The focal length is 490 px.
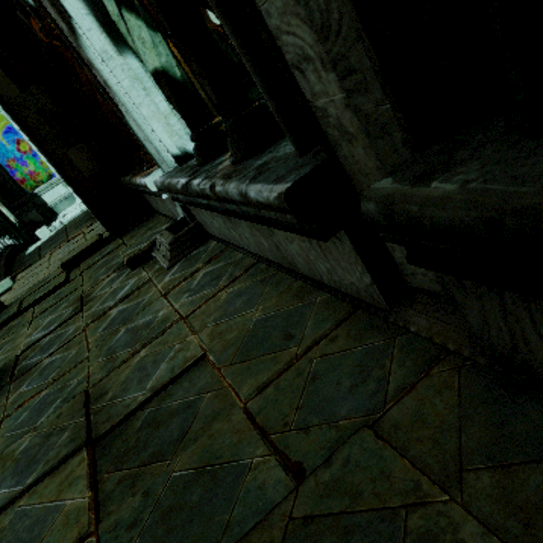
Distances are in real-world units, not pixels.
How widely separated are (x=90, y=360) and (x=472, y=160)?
147 inches

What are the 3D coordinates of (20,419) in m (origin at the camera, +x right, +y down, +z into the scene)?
(-1.89, 1.16, 3.98)

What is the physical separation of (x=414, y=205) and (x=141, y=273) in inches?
191

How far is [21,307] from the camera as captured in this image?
801 centimetres

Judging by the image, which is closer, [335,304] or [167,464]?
[167,464]

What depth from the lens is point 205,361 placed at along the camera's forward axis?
2.99 meters

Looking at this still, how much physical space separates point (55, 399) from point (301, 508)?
9.68ft

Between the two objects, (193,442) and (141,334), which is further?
(141,334)

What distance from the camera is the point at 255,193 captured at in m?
2.15

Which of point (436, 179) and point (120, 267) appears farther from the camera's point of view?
point (120, 267)

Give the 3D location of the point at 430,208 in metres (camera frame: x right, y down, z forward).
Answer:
(0.35, -0.14, 1.03)

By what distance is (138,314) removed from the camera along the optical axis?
4.40m

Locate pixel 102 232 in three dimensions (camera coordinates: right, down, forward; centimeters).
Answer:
(-331, -72, 1049)

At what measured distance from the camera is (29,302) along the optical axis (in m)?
7.98

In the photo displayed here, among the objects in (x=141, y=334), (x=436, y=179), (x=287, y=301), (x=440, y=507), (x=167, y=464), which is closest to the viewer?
(x=436, y=179)

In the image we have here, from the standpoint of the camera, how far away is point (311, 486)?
153 centimetres

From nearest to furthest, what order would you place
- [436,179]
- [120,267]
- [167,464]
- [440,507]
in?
[436,179]
[440,507]
[167,464]
[120,267]

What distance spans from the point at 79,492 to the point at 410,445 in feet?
5.89

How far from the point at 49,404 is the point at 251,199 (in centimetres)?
262

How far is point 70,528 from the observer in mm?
2257

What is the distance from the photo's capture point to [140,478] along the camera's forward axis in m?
2.34

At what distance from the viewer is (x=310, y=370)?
87.4 inches

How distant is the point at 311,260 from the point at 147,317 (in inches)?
79.4
